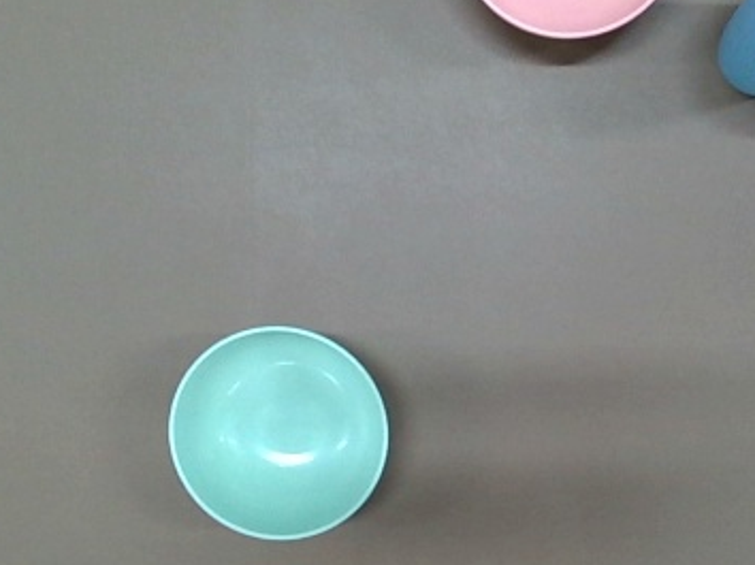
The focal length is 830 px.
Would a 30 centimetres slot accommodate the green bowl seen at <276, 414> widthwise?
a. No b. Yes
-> b
